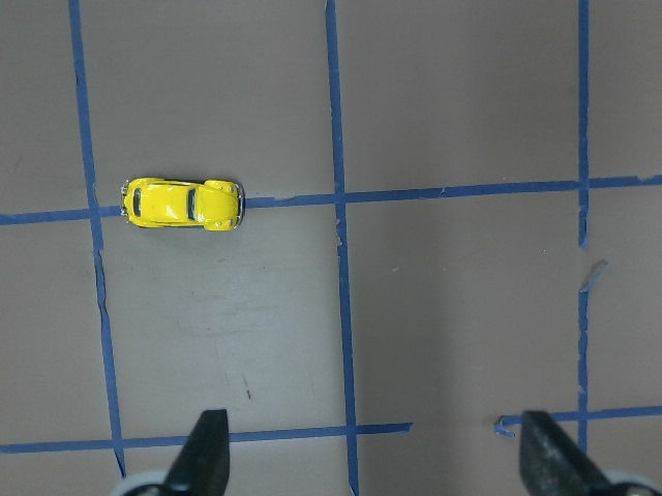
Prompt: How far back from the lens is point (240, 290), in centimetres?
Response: The camera is 48.4 cm from point (240, 290).

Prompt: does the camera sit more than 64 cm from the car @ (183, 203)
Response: no

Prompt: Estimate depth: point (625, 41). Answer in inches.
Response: It's about 18.2 in away.

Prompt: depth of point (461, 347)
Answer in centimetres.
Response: Somewhere near 49.3 cm.

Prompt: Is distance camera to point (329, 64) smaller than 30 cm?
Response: no

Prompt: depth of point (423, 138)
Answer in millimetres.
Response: About 469 mm.

